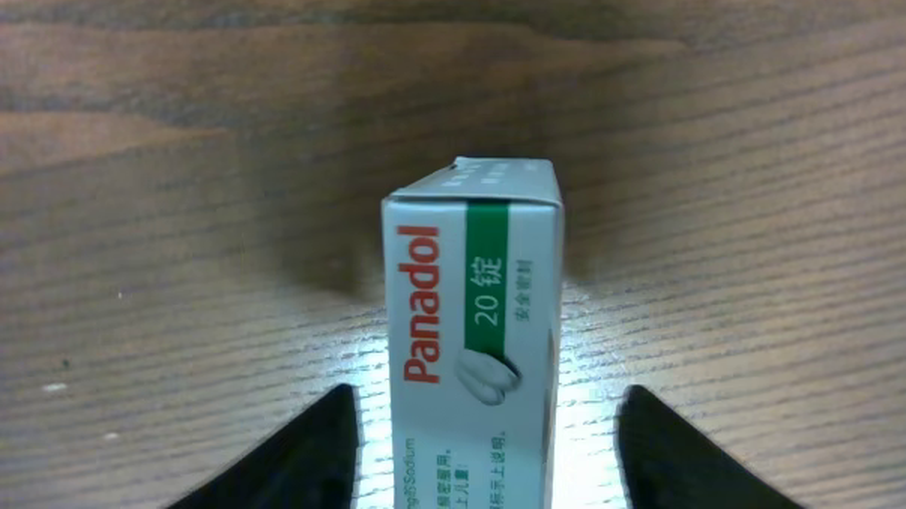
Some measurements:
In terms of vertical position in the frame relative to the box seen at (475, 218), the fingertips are further down.
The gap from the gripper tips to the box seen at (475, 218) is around 2.0 in.
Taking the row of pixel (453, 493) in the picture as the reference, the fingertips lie above it.
